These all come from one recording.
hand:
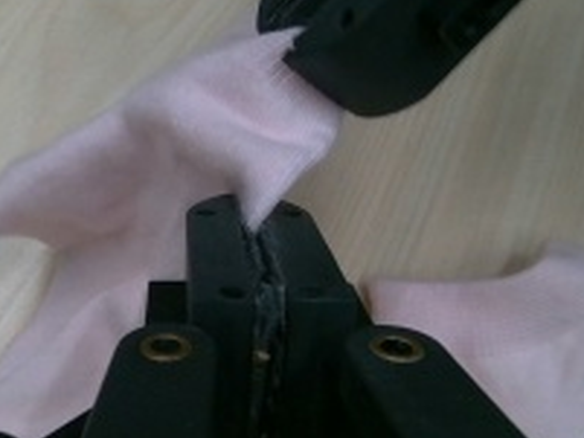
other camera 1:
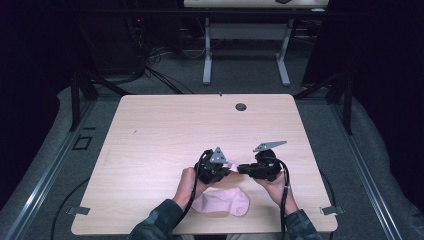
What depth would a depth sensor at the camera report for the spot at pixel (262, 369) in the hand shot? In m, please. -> approx. 0.081 meters
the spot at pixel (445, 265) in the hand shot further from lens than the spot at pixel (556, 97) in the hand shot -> no
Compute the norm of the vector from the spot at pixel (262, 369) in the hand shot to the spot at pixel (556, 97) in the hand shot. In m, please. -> approx. 0.166 meters
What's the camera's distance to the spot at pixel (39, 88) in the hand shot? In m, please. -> approx. 0.184 meters
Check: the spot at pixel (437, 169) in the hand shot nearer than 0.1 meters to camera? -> no
